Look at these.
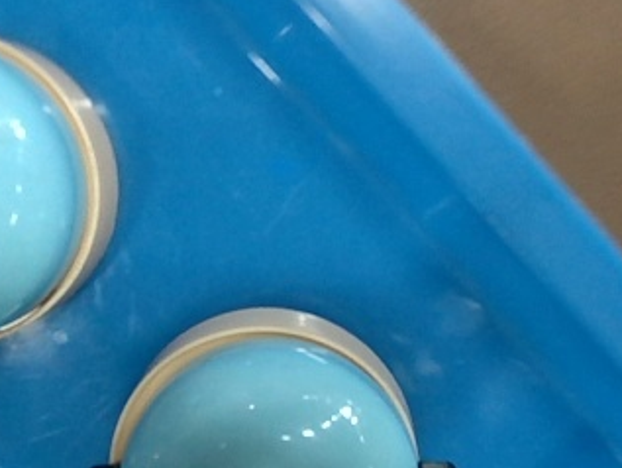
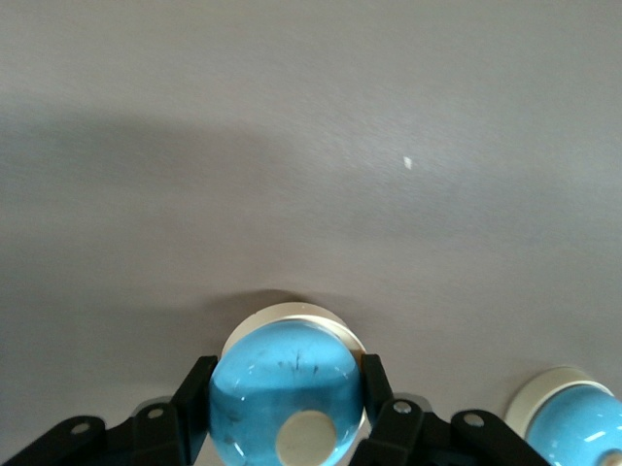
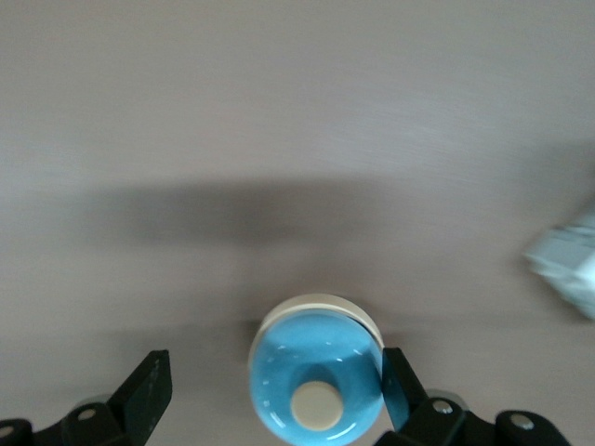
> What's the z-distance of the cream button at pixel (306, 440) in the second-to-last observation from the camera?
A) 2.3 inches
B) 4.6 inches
B
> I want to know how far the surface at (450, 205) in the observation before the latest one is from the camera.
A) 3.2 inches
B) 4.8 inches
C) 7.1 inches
C
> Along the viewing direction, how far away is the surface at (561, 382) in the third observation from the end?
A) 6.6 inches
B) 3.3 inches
A
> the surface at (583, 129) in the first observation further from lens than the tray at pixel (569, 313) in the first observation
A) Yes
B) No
A
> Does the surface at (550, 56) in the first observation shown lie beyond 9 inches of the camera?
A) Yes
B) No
B
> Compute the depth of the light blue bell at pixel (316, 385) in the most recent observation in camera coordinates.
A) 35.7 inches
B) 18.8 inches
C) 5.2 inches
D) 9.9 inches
C
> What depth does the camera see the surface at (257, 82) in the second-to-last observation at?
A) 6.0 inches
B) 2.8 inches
A
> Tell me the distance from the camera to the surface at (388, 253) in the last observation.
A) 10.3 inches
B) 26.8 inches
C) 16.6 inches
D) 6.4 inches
D
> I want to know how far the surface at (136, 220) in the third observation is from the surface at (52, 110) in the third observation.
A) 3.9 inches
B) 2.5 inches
B
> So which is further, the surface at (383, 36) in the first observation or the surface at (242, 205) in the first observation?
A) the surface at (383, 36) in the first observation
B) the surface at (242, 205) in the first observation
B
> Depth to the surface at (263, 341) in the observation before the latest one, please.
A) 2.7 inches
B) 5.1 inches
B
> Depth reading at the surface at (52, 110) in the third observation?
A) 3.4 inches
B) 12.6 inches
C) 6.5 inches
C
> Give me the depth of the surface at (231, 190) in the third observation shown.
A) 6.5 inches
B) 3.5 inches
A
